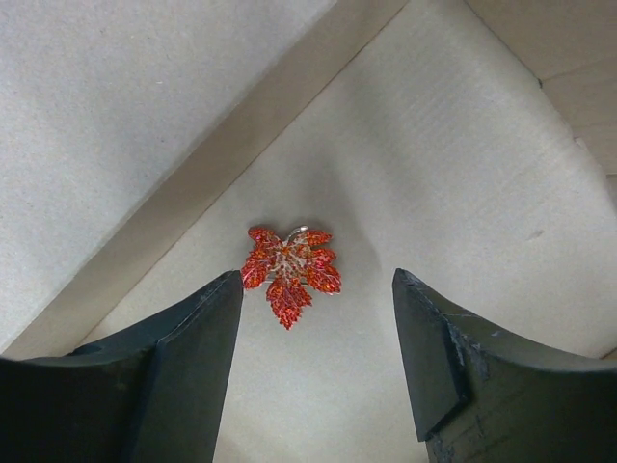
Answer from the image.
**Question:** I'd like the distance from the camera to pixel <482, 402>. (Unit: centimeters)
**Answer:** Around 6.9 centimeters

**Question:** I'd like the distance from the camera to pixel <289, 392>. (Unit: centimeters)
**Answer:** Around 19.3 centimeters

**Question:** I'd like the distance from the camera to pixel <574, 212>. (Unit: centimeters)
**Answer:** Around 16.3 centimeters

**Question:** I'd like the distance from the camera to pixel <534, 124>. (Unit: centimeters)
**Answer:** Around 15.4 centimeters

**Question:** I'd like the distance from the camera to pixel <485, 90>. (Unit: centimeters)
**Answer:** Around 15.2 centimeters

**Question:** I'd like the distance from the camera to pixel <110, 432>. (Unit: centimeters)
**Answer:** Around 6.2 centimeters

